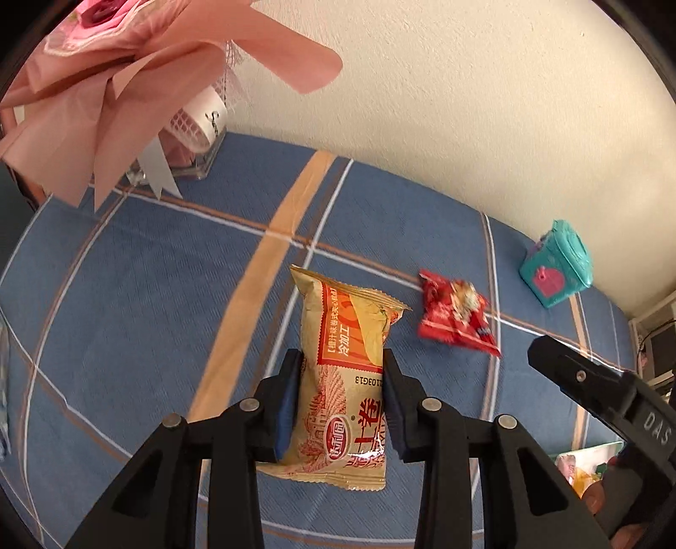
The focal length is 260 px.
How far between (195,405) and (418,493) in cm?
17.9

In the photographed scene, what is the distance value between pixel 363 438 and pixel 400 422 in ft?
0.07

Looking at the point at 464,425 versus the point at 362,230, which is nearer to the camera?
the point at 464,425

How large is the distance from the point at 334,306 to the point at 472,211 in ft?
0.96

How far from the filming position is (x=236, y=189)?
0.782 ft

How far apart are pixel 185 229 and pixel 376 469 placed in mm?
236

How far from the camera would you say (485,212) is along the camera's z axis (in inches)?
13.53

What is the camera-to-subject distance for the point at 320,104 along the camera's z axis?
0.27 m

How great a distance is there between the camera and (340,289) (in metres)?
0.11

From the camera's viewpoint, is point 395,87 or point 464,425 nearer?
point 464,425

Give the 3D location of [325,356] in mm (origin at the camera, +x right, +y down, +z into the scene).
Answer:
(-4, 24, 92)

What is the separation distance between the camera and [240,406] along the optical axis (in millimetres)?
73

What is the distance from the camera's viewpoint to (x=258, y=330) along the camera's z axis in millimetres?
182

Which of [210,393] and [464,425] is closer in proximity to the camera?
[464,425]

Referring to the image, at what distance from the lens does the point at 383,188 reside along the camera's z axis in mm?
280

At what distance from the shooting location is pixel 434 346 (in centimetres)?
20.4

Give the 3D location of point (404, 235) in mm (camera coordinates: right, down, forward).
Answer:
(68, -55, 252)

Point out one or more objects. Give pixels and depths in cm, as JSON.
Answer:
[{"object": "yellow snack packet", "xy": [347, 372], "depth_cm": 9.2}]
